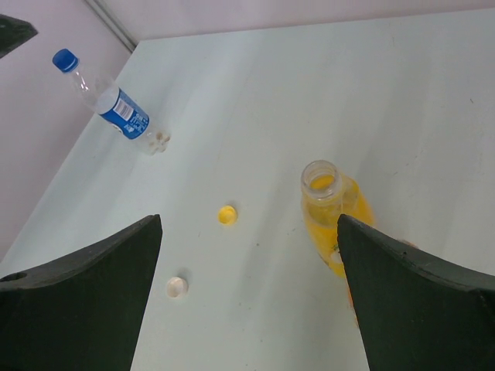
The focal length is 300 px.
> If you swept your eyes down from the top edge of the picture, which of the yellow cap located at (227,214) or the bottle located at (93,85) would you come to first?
The bottle
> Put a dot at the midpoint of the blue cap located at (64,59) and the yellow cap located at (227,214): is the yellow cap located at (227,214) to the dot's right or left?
Right
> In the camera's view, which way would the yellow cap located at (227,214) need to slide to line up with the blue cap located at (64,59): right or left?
Left
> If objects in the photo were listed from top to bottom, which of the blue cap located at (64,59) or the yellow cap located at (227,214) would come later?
The yellow cap
